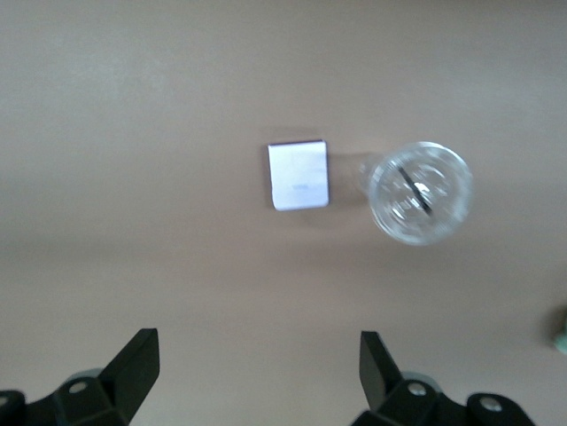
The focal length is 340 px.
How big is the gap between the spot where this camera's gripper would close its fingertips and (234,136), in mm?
335

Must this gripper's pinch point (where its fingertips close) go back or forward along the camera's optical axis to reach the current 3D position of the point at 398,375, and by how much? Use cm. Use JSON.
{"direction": "back", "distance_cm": 4.8}

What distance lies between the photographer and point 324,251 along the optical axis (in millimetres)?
495

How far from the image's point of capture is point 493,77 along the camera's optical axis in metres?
0.444

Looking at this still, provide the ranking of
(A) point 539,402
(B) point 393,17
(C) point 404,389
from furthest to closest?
1. (A) point 539,402
2. (B) point 393,17
3. (C) point 404,389

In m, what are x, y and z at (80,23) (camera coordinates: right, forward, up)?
(-0.249, 0.411, 0.231)

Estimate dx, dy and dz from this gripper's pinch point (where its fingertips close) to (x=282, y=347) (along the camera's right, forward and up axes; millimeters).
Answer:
(5, 367, -146)

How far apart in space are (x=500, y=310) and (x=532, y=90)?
0.323 meters

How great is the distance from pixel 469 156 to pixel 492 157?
0.032 metres

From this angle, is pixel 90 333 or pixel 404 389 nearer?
pixel 404 389

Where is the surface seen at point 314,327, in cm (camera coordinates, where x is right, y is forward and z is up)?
(4.3, 52.4, -17.4)

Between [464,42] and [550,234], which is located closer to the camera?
[464,42]

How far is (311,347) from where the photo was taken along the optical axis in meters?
0.532

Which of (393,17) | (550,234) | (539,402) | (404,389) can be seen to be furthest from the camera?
(539,402)

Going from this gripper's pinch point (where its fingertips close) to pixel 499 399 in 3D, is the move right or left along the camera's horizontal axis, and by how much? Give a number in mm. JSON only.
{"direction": "right", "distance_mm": 71}

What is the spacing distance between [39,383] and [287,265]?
43.2 centimetres

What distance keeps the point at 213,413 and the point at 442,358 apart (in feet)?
1.251

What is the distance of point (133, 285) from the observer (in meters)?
0.496

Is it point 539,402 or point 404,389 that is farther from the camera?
point 539,402

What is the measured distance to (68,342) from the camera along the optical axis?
0.515 m

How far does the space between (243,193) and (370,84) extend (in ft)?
0.722

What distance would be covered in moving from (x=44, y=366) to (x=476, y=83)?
2.447 feet

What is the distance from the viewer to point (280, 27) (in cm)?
42.1

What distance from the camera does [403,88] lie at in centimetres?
44.3

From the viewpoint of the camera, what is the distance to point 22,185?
45.5 cm

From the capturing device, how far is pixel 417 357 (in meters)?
0.545

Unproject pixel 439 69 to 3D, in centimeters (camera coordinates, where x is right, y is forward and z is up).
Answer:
(19.9, 43.9, 18.7)
